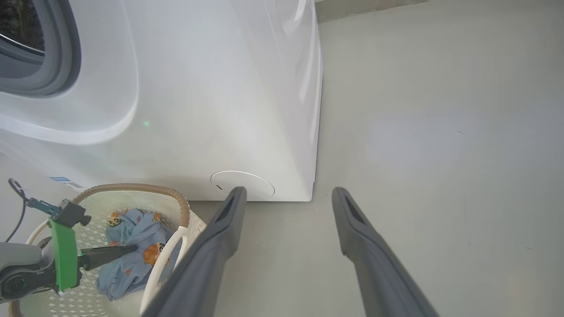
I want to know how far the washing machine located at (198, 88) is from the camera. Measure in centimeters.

19.9 cm.

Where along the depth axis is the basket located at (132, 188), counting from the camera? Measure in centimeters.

36.4 cm.

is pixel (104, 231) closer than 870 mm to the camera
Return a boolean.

True

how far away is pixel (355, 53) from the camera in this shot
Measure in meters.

0.680 m.

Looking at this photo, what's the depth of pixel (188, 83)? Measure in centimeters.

19.6 cm.

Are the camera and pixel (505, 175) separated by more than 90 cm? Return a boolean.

False

